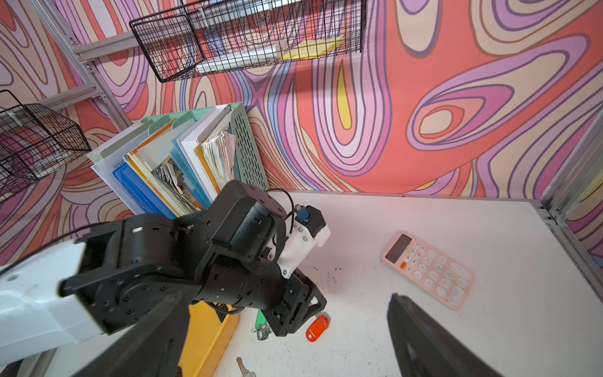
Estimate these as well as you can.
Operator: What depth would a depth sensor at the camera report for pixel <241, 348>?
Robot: 38.8 cm
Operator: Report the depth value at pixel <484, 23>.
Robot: 35.9 cm
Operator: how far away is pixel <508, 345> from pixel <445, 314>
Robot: 7.9 cm
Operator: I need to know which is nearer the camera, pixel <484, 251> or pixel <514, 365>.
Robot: pixel <514, 365>
